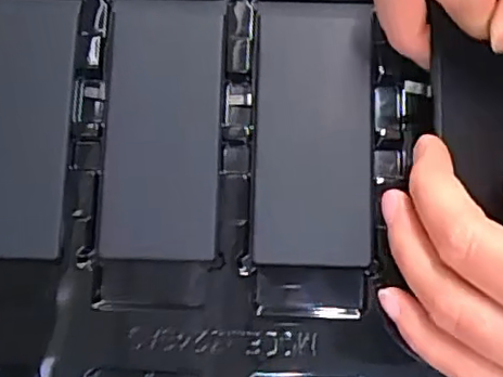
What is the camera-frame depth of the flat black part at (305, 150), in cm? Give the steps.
Edge pixels: (318, 3), (312, 265)
True size across the line of sight: about 10.8 cm
Size in the image = sqrt((318 - 312)^2 + (265 - 3)^2) = 262 px
Focal length: about 650 px
Depth = focal length * true size / size in the image = 650 * 10.8 / 262 = 26.8 cm
